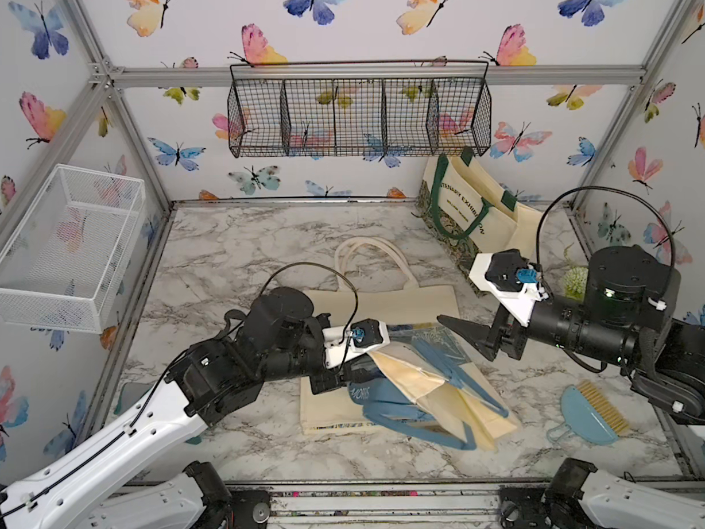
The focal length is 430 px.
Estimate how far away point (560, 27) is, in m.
0.90
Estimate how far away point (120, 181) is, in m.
0.78
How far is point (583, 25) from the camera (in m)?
0.90
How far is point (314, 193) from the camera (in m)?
1.27
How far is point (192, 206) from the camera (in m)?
1.27
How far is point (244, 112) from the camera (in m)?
1.00
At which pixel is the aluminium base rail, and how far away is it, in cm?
(533, 512), 75.0 cm
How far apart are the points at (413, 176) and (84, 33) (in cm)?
81.1
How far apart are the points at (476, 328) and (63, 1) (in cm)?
94.0
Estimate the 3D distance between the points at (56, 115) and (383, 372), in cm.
78.6
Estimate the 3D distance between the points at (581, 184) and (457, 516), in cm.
90.8
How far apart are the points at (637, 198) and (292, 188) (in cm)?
100.8
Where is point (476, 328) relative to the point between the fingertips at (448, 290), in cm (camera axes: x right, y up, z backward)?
1.5, -3.5, 7.0
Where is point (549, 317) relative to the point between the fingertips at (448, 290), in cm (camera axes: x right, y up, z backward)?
8.8, -2.0, 8.8
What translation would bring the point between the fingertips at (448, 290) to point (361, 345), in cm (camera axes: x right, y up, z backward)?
-11.1, -6.7, 1.4
